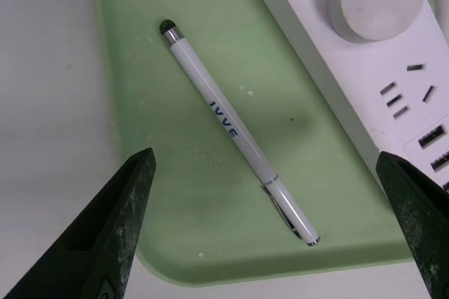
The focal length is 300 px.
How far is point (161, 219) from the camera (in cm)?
16.4
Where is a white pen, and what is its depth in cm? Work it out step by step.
Pixel: (290, 211)
Endpoints: (163, 22), (313, 245)
Apparent span = √((313 - 163)² + (245 - 22)²) = 269 px
True span ≈ 14.0 cm
Depth = focal length · true span / apparent span = 300 · 14.0 / 269 = 15.6 cm
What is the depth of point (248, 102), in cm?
15.4
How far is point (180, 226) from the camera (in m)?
0.166
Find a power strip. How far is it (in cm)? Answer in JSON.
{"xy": [391, 84], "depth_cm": 13.0}
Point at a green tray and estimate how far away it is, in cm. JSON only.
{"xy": [204, 246], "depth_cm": 17.1}
